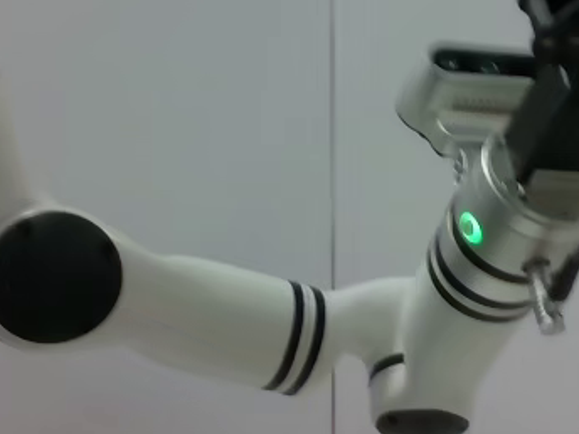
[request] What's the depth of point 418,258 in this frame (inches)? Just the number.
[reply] 32.7
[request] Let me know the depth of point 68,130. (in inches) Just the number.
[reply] 31.4
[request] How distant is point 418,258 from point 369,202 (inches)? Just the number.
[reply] 2.4
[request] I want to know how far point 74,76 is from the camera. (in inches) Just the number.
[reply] 31.7
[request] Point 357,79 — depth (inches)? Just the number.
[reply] 33.4
